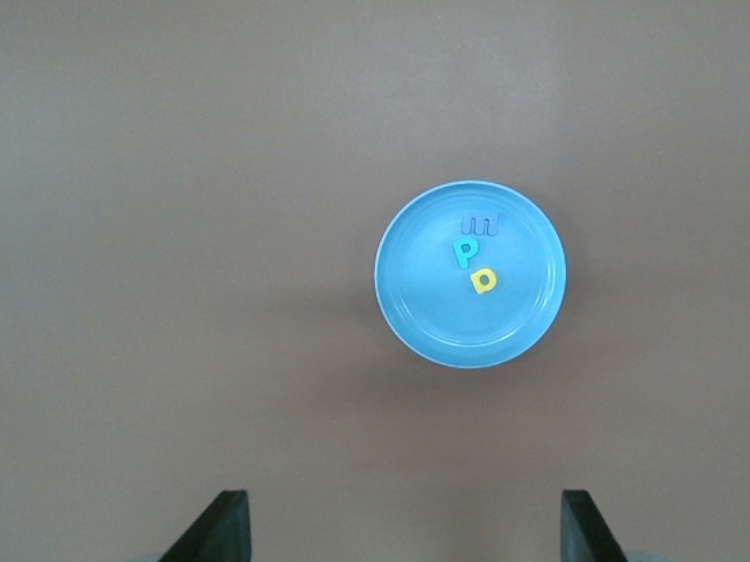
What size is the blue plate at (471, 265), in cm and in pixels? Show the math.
Actual span ≈ 19.4 cm
Edge pixels: (375, 274), (565, 274)
Apparent span = 565 - 375 = 190 px
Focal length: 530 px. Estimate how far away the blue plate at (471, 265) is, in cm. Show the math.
Distance = focal length * actual span / apparent span = 530 * 19.4 / 190 = 54.1 cm
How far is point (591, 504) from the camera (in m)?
0.139
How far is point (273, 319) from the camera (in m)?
0.581
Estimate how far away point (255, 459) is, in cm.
62.0
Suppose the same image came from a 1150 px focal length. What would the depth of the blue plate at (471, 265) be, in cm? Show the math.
Distance = focal length * actual span / apparent span = 1150 * 19.4 / 190 = 117.4 cm
